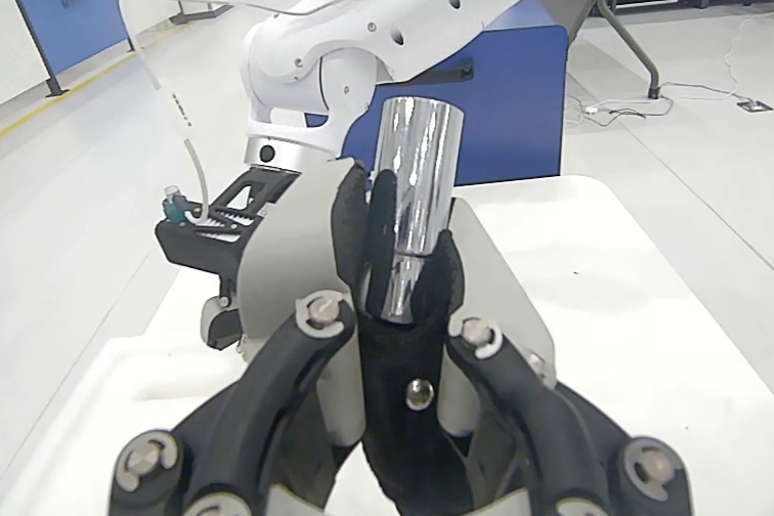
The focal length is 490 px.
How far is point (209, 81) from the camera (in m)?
3.71
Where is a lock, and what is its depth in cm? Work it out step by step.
Position in the image: (418, 173)
Edge pixels: (393, 320), (425, 98)
Size in pixels = sqrt((425 - 393)^2 + (320 - 98)^2) = 224 px
True size ≈ 5.7 cm
Depth = focal length * true size / size in pixels = 490 * 5.7 / 224 = 12.5 cm
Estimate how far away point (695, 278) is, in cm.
142.4
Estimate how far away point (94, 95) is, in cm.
380.3
